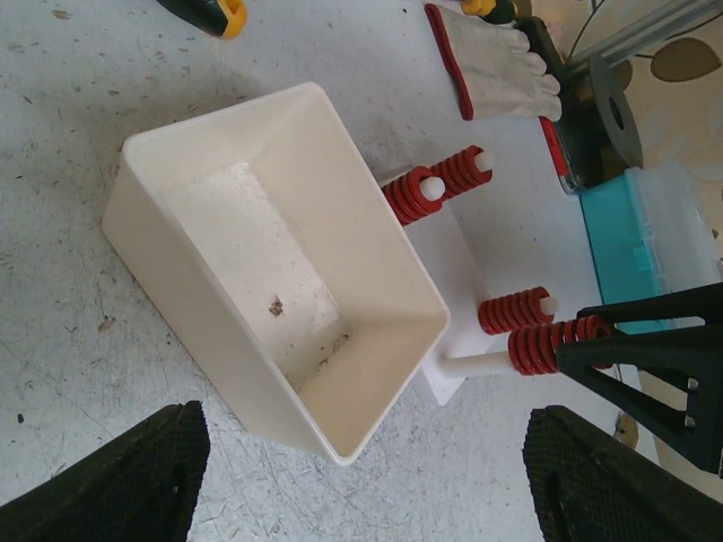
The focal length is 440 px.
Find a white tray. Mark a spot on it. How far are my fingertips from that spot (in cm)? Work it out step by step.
Where the fingertips would meet: pixel (371, 431), depth ~ 9.5 cm
White tray: pixel (226, 113), depth ~ 17.3 cm
Ahead = object depth - fingertip depth = 17.3 - 9.5 = 7.8 cm
Right of the fingertips ~ -5.7 cm
Down from the fingertips ~ -9.8 cm
Distance = sqrt(ahead**2 + right**2 + down**2) = sqrt(7.8**2 + (-5.7)**2 + (-9.8)**2) = 13.8 cm
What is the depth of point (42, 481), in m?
0.163
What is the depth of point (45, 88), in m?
0.196
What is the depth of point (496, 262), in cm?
43.9
